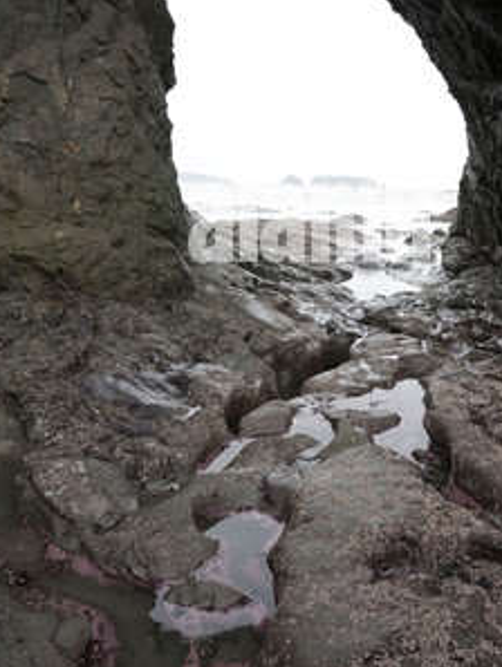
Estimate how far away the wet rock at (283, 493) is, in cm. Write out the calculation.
Edge pixels: (283, 468), (283, 519)
Actual size: about 33.4 cm
Size in pixels = 519 - 468 = 51 px
Focal length: about 540 px
Distance from the camera = focal length * actual size / size in pixels = 540 * 33.4 / 51 = 353.6 cm
